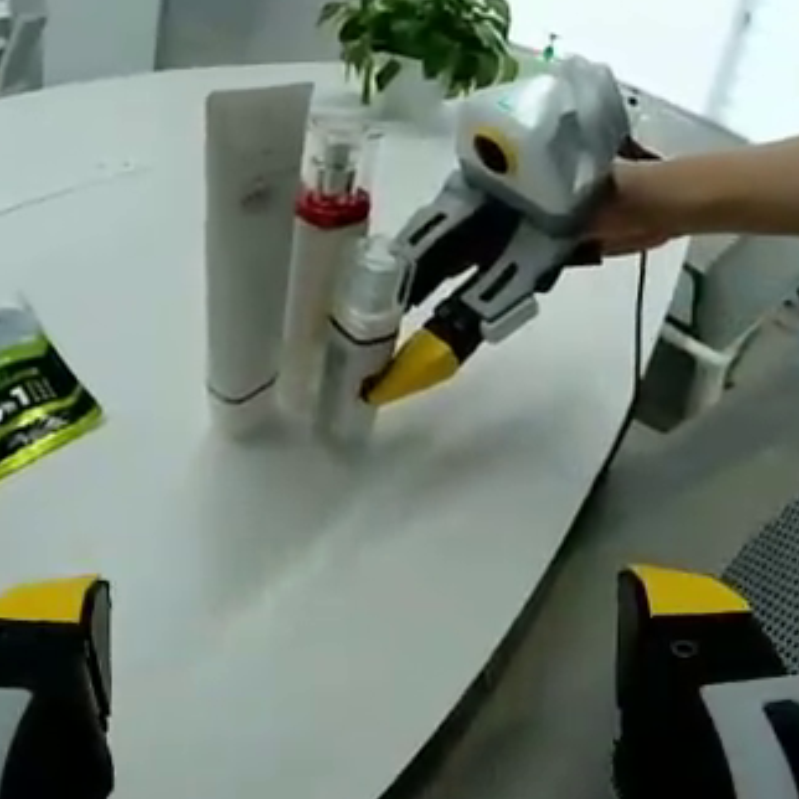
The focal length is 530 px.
Can you estimate how wide the small white bottle at 368,308 actually is? No need to be exact.
~3 centimetres
How far into the scene is the small white bottle at 368,308, counting from the camera? No need to be exact.
~24 centimetres
